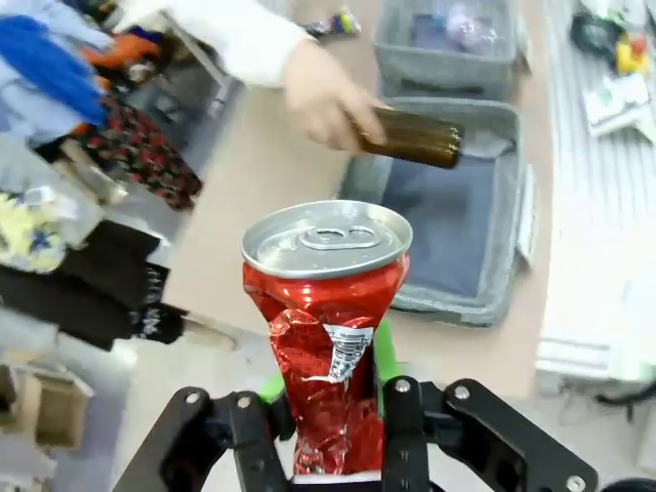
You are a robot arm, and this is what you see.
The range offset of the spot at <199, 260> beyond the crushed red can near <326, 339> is 0.516 metres.
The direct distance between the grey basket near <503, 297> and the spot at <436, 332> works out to 0.113 metres.
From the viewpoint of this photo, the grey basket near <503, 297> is 0.351 metres away.
